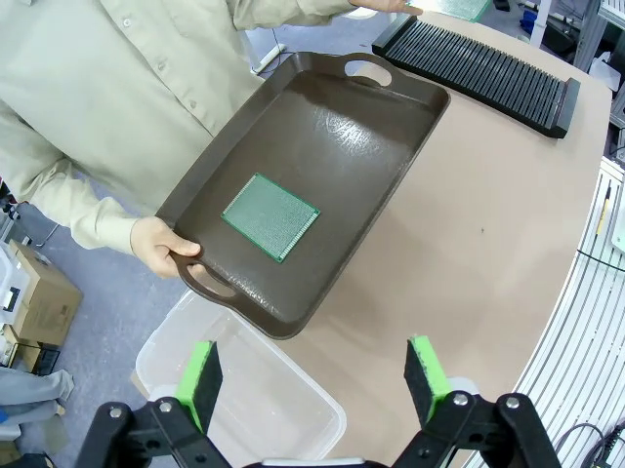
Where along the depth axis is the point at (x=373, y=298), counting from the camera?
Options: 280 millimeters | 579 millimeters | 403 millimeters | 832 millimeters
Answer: 579 millimeters
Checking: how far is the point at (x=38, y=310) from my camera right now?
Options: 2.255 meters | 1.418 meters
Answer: 1.418 meters
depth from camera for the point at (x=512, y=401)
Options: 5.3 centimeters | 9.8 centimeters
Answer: 9.8 centimeters
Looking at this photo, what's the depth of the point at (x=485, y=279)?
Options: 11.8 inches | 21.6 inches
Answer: 21.6 inches
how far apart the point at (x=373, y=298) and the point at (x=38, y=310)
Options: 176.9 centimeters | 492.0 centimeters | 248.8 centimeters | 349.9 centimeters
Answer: 176.9 centimeters
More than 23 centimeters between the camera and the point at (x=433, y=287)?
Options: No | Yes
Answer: Yes
